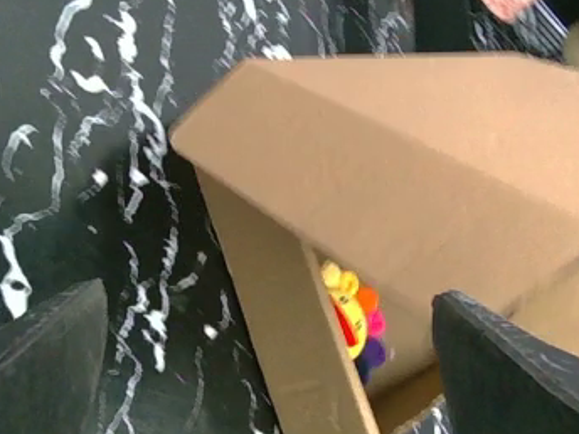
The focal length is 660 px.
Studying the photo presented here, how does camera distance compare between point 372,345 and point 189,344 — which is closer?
point 189,344

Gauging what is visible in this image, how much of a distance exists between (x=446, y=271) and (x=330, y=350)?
0.100 meters

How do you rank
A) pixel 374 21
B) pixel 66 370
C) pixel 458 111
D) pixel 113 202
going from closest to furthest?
pixel 66 370 < pixel 458 111 < pixel 113 202 < pixel 374 21

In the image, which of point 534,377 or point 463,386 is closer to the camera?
point 534,377

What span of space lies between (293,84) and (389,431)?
0.184 meters

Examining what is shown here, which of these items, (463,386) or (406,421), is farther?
(406,421)

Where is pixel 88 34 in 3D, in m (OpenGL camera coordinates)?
(-0.098, 0.089, -0.319)

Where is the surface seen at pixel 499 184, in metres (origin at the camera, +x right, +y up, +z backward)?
(0.070, 0.011, -0.220)

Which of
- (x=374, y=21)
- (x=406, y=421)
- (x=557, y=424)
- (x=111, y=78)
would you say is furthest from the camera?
(x=374, y=21)

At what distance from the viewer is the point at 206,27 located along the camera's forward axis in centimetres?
38.3

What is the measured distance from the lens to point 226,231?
0.331m

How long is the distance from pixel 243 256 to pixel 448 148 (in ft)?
0.410

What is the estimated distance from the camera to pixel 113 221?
0.977 feet

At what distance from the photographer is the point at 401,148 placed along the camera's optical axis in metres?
0.239

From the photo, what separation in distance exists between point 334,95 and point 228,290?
0.397 feet

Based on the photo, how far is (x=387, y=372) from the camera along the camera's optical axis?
0.390 m

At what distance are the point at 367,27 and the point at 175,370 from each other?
33.1cm

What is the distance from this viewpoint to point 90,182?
0.295m

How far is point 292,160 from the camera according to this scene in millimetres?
250

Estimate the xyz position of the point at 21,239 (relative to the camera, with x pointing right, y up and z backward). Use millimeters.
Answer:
(-109, -9, -263)

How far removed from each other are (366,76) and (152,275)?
134 mm

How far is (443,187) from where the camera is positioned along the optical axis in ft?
0.737

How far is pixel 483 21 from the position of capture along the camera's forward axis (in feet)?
2.234
